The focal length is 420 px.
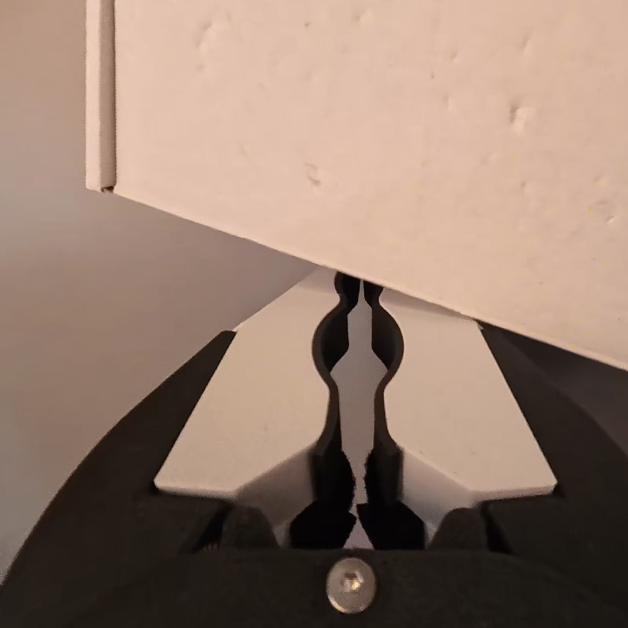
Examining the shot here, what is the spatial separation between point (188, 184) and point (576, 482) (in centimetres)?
9.8

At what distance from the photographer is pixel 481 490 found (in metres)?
0.063

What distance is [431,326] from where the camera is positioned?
0.095 m

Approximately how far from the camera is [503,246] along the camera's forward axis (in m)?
0.084

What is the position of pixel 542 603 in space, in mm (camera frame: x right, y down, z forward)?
(26, 33, 48)

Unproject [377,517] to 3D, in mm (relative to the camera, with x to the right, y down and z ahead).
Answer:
(31, 94, 201)

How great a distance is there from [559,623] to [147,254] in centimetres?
18.1

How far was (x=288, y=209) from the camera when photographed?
3.79 inches

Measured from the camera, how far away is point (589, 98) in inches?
2.65

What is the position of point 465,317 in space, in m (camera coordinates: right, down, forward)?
(0.036, 0.000, 0.096)

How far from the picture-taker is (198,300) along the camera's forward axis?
188 millimetres

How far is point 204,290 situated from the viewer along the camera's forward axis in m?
0.185

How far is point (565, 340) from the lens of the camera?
8.8 cm

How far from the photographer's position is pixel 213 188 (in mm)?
100
